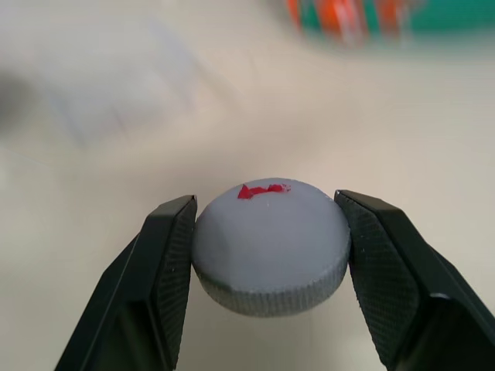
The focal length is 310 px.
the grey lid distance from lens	3.1 in.
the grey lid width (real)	1.7 in.
